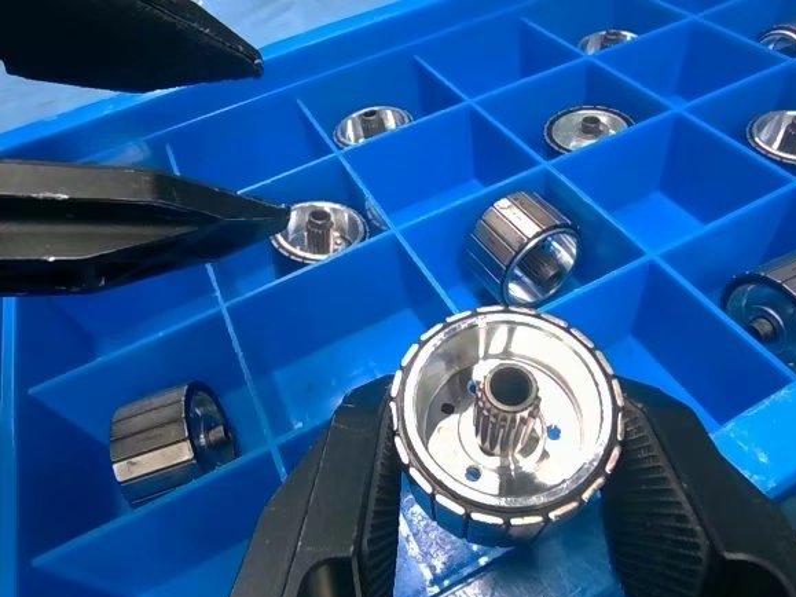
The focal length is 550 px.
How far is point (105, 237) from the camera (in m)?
0.095
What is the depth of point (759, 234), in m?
0.166
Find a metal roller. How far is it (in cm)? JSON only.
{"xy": [505, 420], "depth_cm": 7.8}
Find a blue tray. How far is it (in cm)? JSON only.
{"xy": [770, 428], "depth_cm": 9.7}
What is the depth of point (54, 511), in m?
0.127
